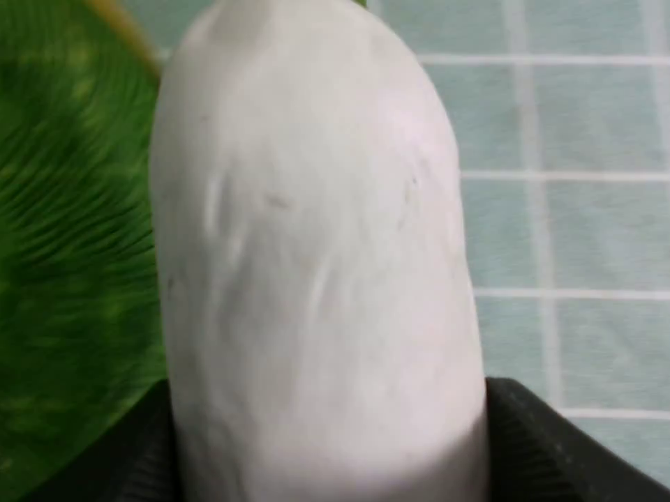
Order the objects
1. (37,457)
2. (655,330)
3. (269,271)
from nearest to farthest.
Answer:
1. (269,271)
2. (37,457)
3. (655,330)

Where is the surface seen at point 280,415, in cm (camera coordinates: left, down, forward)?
(0.7, 2.2, 8.3)

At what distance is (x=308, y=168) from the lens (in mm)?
84

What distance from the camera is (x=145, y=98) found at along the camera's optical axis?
0.19 metres

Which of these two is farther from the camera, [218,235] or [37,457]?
[37,457]

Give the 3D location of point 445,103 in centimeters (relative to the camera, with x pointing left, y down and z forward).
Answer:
(-3.7, -4.9, 21.2)

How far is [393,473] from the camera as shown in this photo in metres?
0.09

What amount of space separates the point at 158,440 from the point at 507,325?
0.14 meters

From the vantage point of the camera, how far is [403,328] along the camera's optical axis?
0.09 m

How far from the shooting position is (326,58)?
8.9cm

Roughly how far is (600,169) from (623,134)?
14 mm

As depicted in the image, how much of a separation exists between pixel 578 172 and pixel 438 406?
0.487 feet

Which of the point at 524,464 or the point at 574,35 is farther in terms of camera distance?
the point at 574,35

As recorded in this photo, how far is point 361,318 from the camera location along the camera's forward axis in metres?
0.09

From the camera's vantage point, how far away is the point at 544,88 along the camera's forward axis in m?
0.21

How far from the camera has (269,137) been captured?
8.5 cm

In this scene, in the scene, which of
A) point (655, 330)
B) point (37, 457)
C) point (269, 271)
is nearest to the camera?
point (269, 271)

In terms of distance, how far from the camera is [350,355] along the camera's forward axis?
8.5 cm

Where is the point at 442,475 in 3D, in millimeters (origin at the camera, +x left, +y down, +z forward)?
(-15, 32, 89)

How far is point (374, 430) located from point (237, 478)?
0.76 inches

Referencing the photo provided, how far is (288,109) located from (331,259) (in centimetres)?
2.1

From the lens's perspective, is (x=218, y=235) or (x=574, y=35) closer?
(x=218, y=235)

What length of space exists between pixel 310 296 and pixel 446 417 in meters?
0.03
